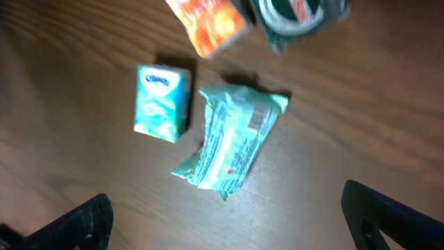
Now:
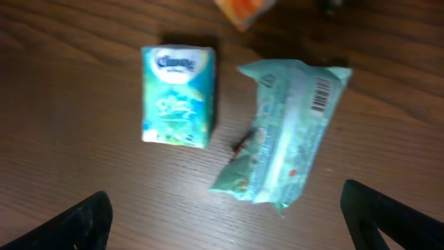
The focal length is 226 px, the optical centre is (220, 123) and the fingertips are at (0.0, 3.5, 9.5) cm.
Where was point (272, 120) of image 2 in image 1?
[213, 131]
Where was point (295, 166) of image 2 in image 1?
[232, 167]
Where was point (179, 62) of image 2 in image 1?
[159, 79]
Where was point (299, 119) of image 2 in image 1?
[235, 133]
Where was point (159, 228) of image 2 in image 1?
[145, 194]
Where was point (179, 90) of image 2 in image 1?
[158, 99]
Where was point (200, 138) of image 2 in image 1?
[171, 135]
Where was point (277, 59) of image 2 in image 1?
[230, 84]
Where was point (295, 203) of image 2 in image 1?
[236, 194]
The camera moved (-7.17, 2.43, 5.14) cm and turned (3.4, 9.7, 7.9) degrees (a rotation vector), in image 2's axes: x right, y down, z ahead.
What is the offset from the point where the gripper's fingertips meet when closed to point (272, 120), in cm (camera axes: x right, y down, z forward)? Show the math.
Same point in image 1: (213, 131)
Lens distortion: small
Corrected for the turn = (213, 131) rotated by (-3.4, -9.7, -7.9) degrees = (176, 148)
Disparity in x = 176 - 272 = -96 px
Pixels from centre = 176 - 220 = -44 px
Depth = (focal length * move right - pixels from centre * move ahead) / disparity = (226 * (-7.17) - (-44) * 5.14) / (-96) = (-1620.42 - (-226.16)) / (-96) = -1394.26 / (-96) = 14.5 cm
Right of the camera = (x - centre x) * depth / focal length = (272 - 220) * 14.5 / 226 = 3.3 cm
Down from the camera = (y - centre y) * depth / focal length = (120 - 123) * 14.5 / 226 = -0.2 cm
Offset = (right, down, depth) - fingertips = (3.3, -0.2, 14.5) - (0.0, 3.5, 9.5) = (3.3, -3.7, 5.0) cm
Would closing now pinch that exact spot? no
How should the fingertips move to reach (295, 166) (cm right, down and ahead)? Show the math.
Same point in image 1: (232, 167)
Lens distortion: small
Corrected for the turn = (232, 167) rotated by (-3.4, -9.7, -7.9) degrees = (201, 182)
Disparity in x = 201 - 295 = -94 px
Pixels from centre = 201 - 220 = -19 px
Depth = (focal length * move right - pixels from centre * move ahead) / disparity = (226 * (-7.17) - (-19) * 5.14) / (-94) = (-1620.42 - (-97.66)) / (-94) = -1522.76 / (-94) = 16.2 cm
Right of the camera = (x - centre x) * depth / focal length = (295 - 220) * 16.2 / 226 = 5.4 cm
Down from the camera = (y - centre y) * depth / focal length = (166 - 123) * 16.2 / 226 = 3.1 cm
Offset = (right, down, depth) - fingertips = (5.4, 3.1, 16.2) - (0.0, 3.5, 9.5) = (5.4, -0.4, 6.7) cm
Would closing now pinch that exact spot? no
